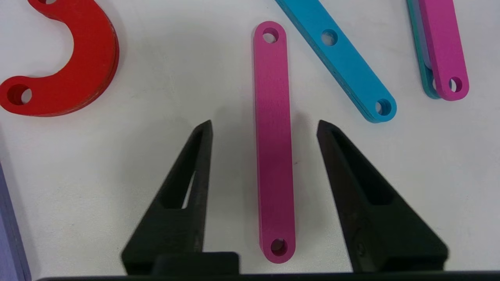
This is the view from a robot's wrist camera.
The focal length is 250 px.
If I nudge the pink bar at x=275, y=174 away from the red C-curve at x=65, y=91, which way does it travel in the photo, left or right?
right
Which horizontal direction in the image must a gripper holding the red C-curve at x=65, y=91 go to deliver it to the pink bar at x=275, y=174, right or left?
right
